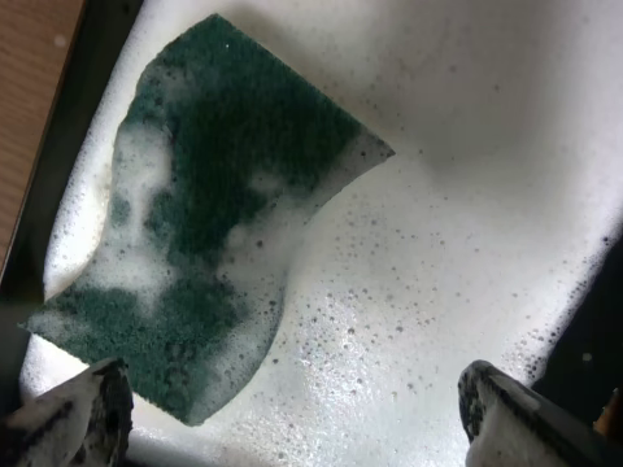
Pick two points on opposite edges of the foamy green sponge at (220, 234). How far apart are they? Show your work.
True span ≈ 6.9 cm
Opposite edges: (112, 166), (287, 277)
Apparent span = √((287 - 112)² + (277 - 166)²) = 207 px
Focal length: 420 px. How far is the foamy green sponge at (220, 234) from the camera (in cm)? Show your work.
Distance from the camera = focal length · true span / apparent span = 420 · 6.9 / 207 = 14.0 cm
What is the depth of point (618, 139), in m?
0.151
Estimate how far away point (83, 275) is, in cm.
14.3
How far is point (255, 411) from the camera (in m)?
0.173
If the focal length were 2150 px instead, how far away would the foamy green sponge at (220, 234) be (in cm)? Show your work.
Distance from the camera = focal length · true span / apparent span = 2150 · 6.9 / 207 = 71.7 cm
